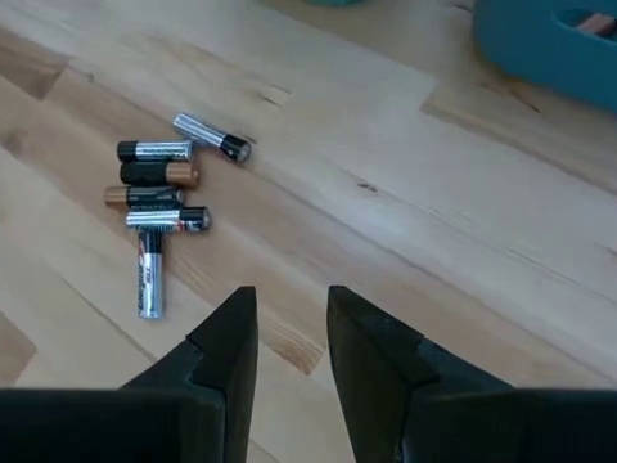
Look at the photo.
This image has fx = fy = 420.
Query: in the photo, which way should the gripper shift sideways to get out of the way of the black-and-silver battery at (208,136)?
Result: right
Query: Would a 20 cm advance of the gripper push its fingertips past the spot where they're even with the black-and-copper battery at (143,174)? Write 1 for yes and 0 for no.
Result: 1
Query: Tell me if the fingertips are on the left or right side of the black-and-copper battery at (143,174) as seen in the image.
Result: right
